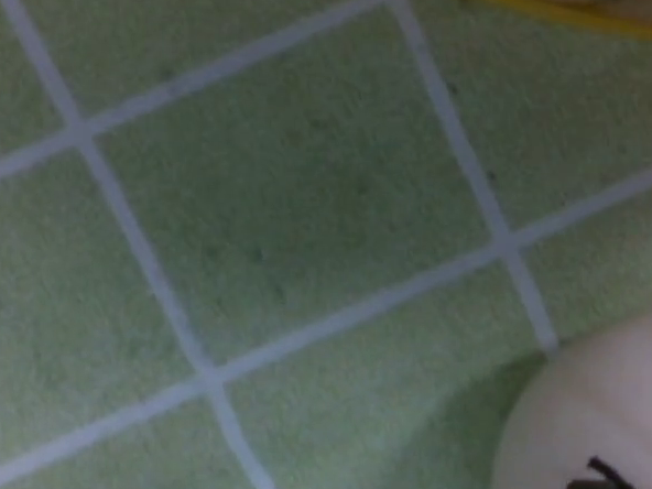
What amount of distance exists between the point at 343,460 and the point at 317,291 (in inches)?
1.06

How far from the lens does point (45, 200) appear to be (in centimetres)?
14.6

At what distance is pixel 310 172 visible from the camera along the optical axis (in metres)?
0.146

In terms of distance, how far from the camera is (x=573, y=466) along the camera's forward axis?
12.0cm

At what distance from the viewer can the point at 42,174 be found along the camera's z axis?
146mm

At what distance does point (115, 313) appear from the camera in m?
0.149

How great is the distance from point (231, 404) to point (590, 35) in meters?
0.076

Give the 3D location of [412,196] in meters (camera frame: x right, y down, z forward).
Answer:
(0.013, -0.007, 0.147)

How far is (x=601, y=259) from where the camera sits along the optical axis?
0.486ft

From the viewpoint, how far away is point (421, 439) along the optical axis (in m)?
0.151

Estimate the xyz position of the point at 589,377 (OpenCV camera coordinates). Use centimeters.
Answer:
(3.4, 1.7, 12.6)

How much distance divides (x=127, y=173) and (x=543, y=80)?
6.2cm

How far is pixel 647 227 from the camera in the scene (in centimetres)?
14.8

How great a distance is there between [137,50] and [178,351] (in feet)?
0.145

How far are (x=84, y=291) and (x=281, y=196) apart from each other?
0.106 ft

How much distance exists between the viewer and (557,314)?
0.489ft

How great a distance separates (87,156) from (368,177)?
4.1cm

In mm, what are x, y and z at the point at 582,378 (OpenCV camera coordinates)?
(33, 17, 127)
